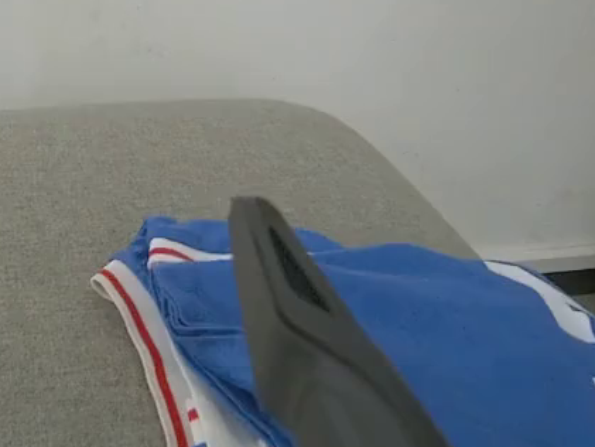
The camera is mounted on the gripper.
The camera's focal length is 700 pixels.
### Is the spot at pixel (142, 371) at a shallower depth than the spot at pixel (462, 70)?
Yes

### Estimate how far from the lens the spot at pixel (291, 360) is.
Around 8.5 centimetres

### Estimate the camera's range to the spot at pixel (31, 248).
Around 32.6 centimetres

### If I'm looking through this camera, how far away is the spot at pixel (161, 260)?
Around 30.8 centimetres

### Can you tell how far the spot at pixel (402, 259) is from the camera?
Around 33.8 centimetres

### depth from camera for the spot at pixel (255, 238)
Around 9.7 centimetres

